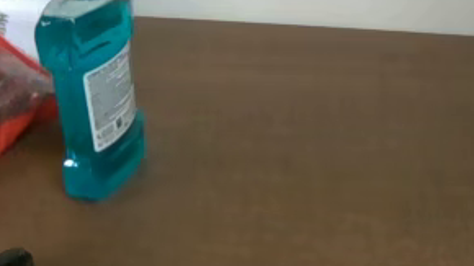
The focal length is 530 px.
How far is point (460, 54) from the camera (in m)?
0.588
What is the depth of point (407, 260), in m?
0.325
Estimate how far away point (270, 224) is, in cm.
34.5
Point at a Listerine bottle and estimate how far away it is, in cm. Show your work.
Location: (85, 28)
Opposite edges: (41, 63), (129, 55)
Span in pixels = sqrt((129 - 41)^2 + (63 - 55)^2) = 88 px
Physical span: about 5.0 cm
Depth = focal length * physical span / span in pixels = 530 * 5.0 / 88 = 30.1 cm
